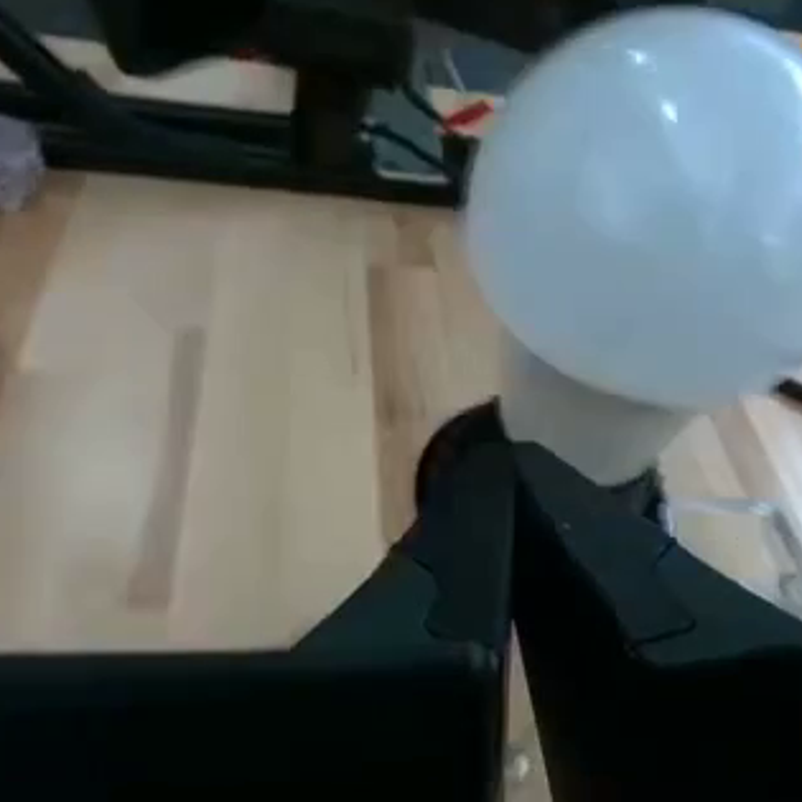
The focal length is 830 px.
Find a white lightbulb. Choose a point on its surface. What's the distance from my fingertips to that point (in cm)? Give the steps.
Where the fingertips would meet: at (529, 478), depth ≈ 10.9 cm
White lightbulb: at (670, 217), depth ≈ 10.1 cm
Forward = object depth - fingertip depth = 10.1 - 10.9 = -0.8 cm
Right of the fingertips ≈ 1.6 cm
Down from the fingertips ≈ -3.3 cm
Straight-line distance = sqrt(forward^2 + right^2 + down^2) = sqrt((-0.8)^2 + 1.6^2 + (-3.3)^2) = 3.8 cm
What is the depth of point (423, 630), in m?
0.06
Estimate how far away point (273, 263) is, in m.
0.51
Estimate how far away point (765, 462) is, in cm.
47.0
